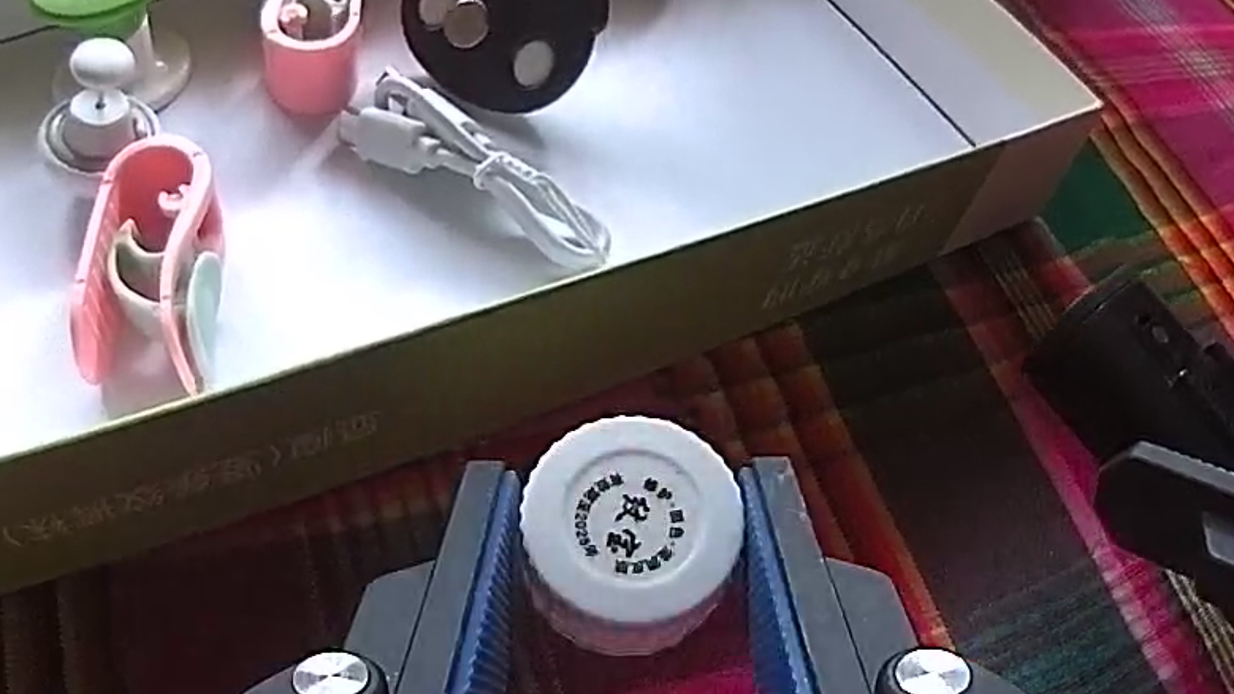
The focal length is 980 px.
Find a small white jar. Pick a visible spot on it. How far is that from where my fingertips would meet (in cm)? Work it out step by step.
Where the fingertips would meet: pixel (623, 496), depth ≈ 13.1 cm
Small white jar: pixel (632, 549), depth ≈ 10.8 cm
Forward = object depth - fingertip depth = 10.8 - 13.1 = -2.3 cm
Right of the fingertips ≈ 0.1 cm
Down from the fingertips ≈ 0.1 cm
Total distance = sqrt(forward^2 + right^2 + down^2) = sqrt((-2.3)^2 + 0.1^2 + 0.1^2) = 2.3 cm
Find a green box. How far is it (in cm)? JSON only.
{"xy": [373, 431], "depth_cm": 13.9}
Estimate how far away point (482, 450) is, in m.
0.157
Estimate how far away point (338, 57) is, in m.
0.193
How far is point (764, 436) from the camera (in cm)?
17.0
